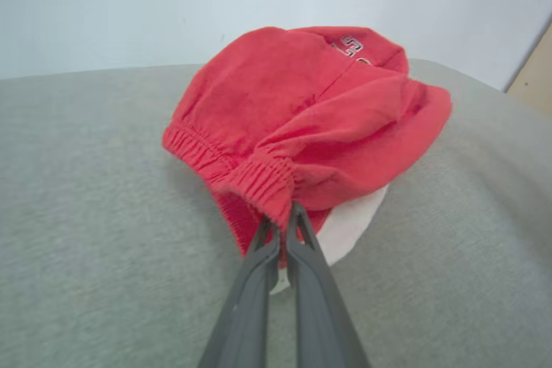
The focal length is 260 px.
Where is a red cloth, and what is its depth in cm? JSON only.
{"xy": [307, 121], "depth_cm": 15.1}
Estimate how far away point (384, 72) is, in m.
0.22
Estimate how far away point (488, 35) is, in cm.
86.6
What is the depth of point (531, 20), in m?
0.91
